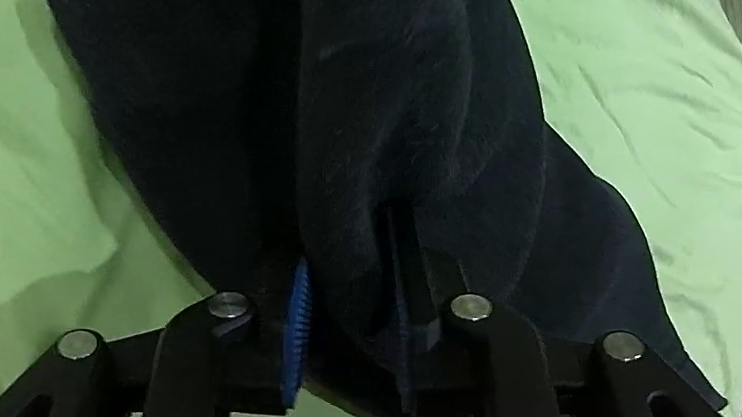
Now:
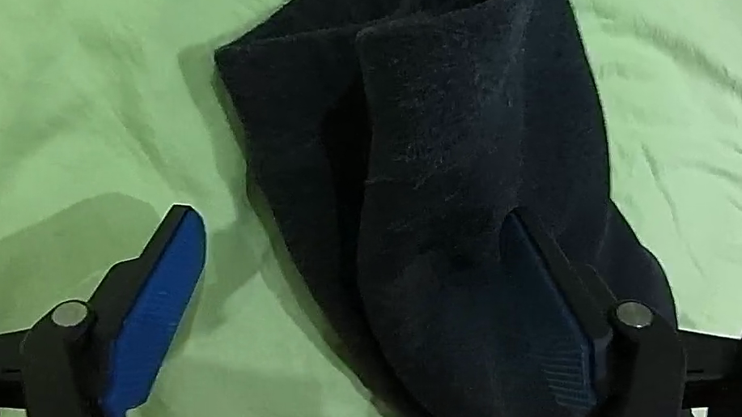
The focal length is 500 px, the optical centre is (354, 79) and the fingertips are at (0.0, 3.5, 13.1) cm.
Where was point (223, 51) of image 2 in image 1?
out of view
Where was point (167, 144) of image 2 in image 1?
[1, 104]
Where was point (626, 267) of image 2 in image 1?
[580, 200]
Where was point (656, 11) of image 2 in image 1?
out of view
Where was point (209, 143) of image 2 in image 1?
[51, 97]
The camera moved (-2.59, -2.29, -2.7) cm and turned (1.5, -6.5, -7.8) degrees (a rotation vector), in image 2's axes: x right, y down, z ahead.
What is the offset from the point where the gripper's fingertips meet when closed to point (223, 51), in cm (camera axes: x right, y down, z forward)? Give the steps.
In image 1: out of view, so can't triangulate
Depth ≈ 16.0 cm
Right of the camera = (x − centre x) × depth / focal length = (223 − 354) × 16.0 / 500 = -4.2 cm
Down from the camera = (y − centre y) × depth / focal length = (51 − 79) × 16.0 / 500 = -0.9 cm
From the fingertips = (right, down, depth) − fingertips = (-4.2, -0.9, 16.0) − (0.0, 3.5, 13.1) = (-4.2, -4.4, 2.9) cm
Is that point where the fingertips would close? no
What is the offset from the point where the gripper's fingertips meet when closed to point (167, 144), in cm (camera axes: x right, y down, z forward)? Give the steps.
In image 1: (1, 104)
Lens distortion: too large to triangulate
Depth ≈ 15.3 cm
Right of the camera ≈ -6.1 cm
Down from the camera ≈ 2.1 cm
From the fingertips = (right, down, depth) − fingertips = (-6.1, 2.1, 15.3) − (0.0, 3.5, 13.1) = (-6.1, -1.4, 2.2) cm
Is that point where the fingertips would close? no
